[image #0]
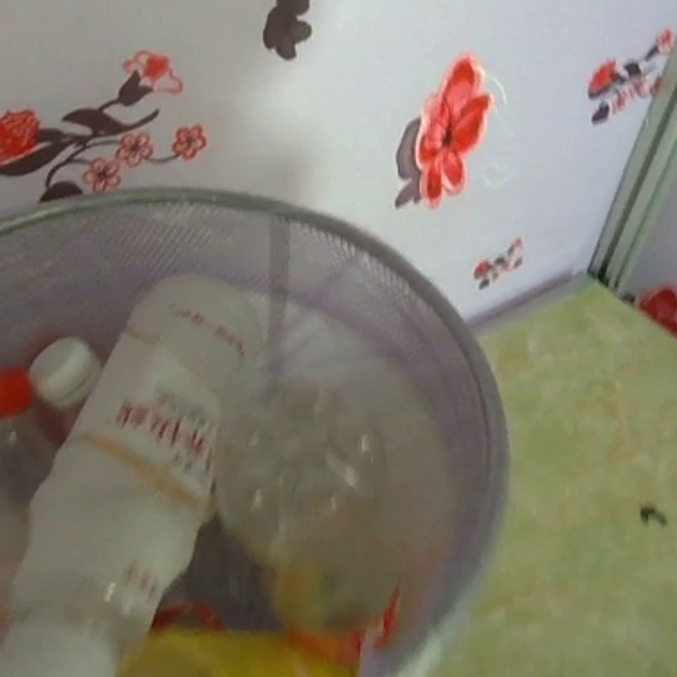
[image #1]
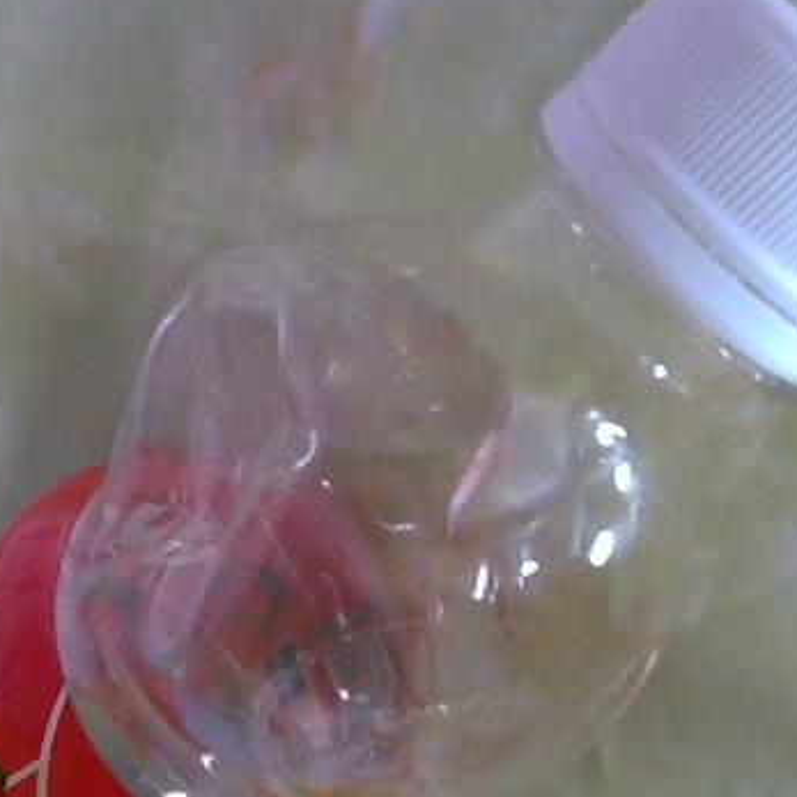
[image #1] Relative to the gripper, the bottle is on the right.
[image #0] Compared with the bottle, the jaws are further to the right in the image.
